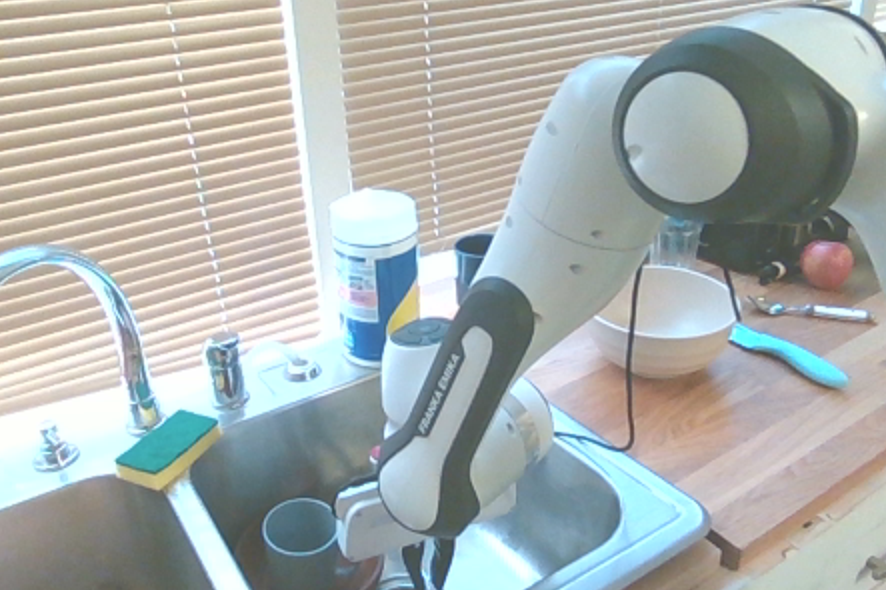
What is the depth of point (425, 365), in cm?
73.3
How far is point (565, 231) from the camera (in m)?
0.552
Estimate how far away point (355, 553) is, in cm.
81.6
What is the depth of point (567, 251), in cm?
55.5
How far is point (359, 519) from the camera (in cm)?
80.1
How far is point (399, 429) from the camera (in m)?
0.769
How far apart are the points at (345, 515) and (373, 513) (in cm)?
2.9
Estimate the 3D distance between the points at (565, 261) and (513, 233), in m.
0.045
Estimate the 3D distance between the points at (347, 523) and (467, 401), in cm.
27.6
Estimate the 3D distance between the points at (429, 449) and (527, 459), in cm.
11.4
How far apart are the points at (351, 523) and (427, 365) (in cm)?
19.7
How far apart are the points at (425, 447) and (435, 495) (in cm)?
4.0
